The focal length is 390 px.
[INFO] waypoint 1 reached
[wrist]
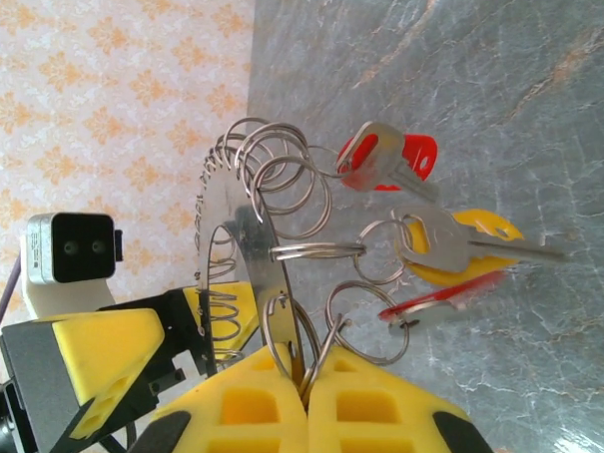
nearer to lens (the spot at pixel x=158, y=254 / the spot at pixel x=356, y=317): the spot at pixel x=356, y=317
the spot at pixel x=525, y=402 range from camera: 171mm
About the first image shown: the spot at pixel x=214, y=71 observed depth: 684mm
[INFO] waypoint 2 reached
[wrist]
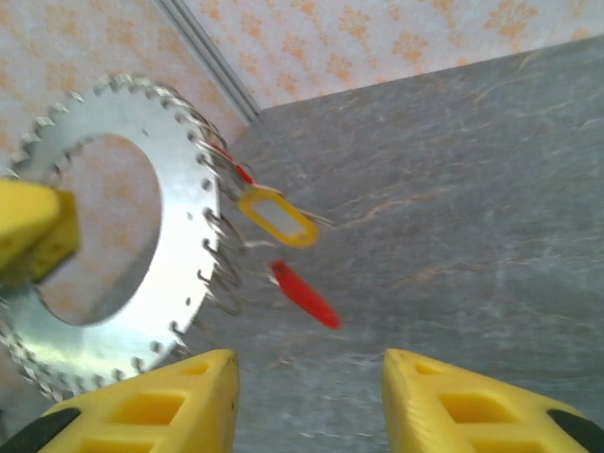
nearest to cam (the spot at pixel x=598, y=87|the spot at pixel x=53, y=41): the spot at pixel x=598, y=87
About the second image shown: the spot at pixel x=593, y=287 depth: 256mm
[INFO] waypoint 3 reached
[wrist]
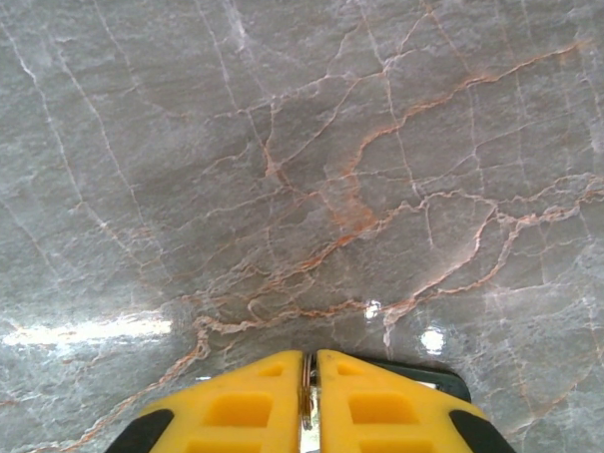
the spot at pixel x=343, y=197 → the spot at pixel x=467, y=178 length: 32mm
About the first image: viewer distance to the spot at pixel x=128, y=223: 656mm
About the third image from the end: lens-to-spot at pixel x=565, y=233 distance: 158mm
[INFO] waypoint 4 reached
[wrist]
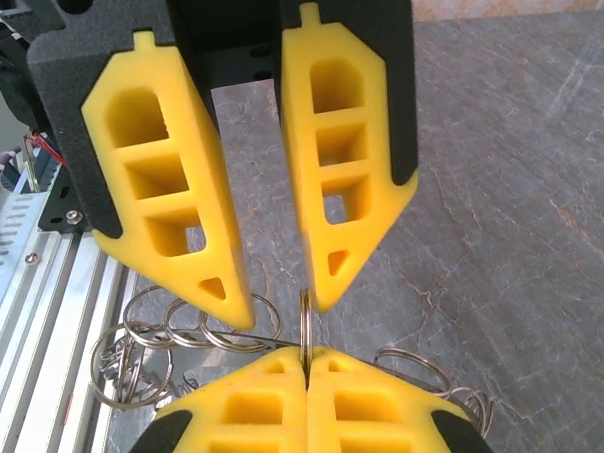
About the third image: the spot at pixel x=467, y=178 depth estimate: 96mm
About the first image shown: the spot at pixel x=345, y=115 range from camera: 335mm
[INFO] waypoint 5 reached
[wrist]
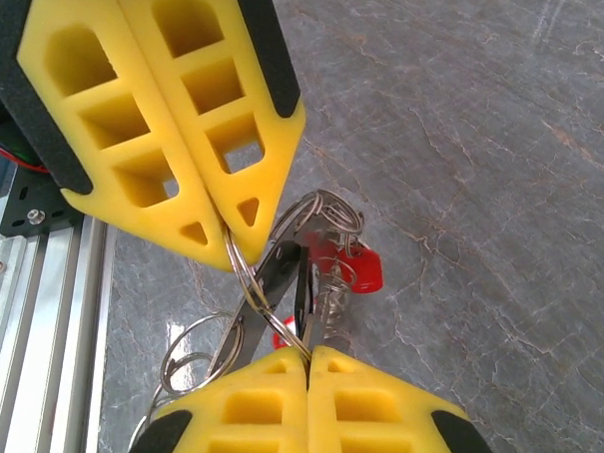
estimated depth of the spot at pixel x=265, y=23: 74mm
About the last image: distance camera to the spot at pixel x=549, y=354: 236mm
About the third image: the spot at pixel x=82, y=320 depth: 95mm
